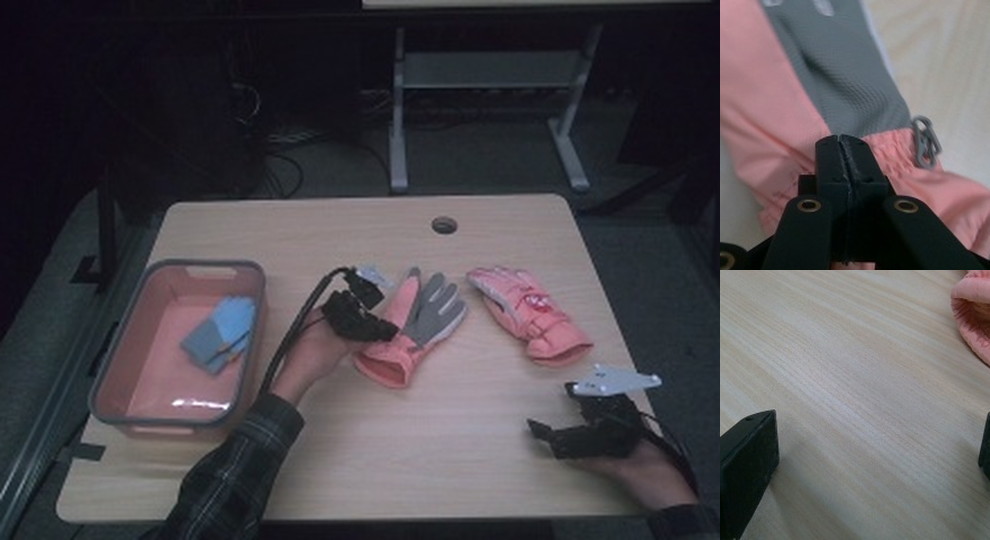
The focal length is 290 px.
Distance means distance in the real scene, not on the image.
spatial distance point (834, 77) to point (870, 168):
7.1 cm
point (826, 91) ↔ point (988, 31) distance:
13.7 cm
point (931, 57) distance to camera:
19.5 cm
